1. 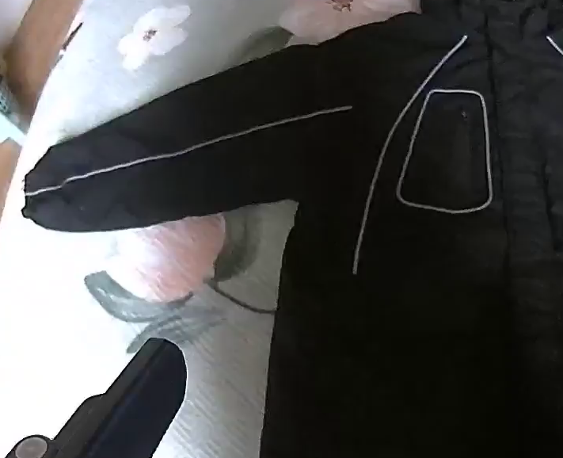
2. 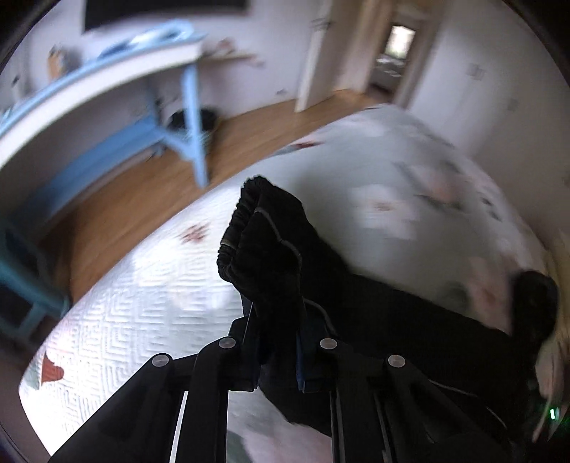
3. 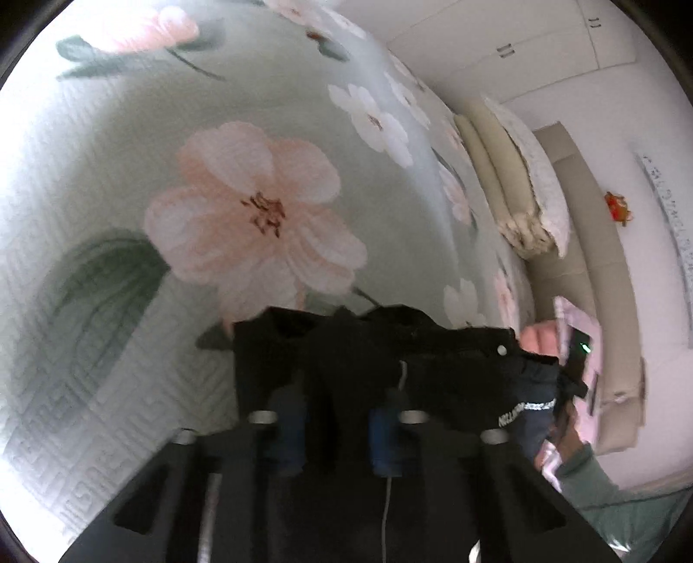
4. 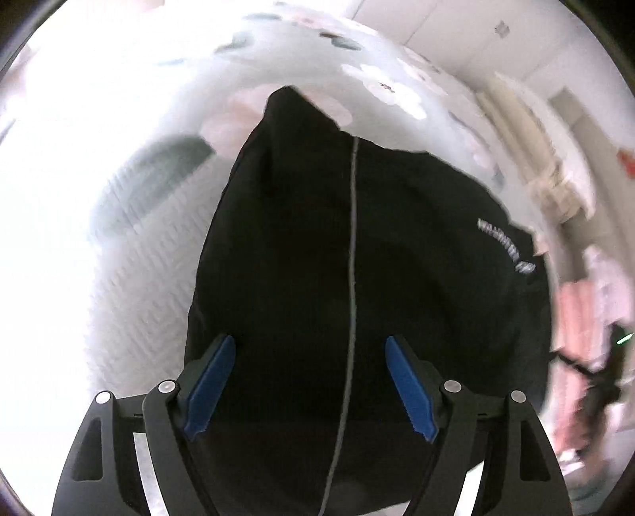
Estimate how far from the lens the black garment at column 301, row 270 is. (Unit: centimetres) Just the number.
13.8
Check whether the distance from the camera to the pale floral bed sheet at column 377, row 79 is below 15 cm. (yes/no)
No
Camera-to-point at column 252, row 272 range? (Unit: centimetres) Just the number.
13.2
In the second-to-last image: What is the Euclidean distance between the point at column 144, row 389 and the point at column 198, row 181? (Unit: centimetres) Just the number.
15.0
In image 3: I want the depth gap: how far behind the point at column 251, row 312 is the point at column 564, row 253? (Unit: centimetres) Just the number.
75.0
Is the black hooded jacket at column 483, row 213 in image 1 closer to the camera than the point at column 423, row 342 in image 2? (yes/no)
No
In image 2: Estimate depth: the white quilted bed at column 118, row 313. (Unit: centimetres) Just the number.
19.4
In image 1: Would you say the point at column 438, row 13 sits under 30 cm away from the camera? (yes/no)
No
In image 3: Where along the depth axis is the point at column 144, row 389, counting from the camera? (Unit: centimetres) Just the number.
11.8
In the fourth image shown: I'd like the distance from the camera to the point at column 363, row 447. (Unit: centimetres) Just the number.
11.1
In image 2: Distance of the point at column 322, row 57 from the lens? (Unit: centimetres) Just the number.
165.3
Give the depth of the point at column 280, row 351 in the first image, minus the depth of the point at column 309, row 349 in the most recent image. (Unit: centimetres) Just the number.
38.6
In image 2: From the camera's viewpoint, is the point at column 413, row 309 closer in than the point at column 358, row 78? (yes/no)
Yes
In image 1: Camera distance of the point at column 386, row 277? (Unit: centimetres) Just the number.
50.1
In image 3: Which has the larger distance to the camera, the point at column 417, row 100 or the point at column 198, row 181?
point at column 417, row 100
